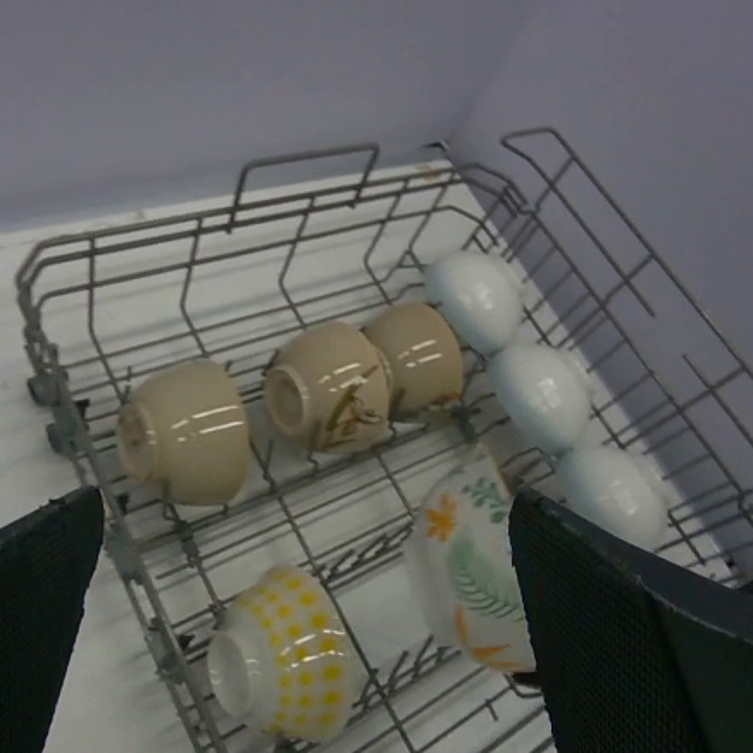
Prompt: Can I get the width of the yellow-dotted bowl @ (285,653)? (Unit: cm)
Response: approx. 9.7 centimeters

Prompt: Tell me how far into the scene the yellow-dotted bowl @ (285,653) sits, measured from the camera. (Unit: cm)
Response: approx. 41.3 centimeters

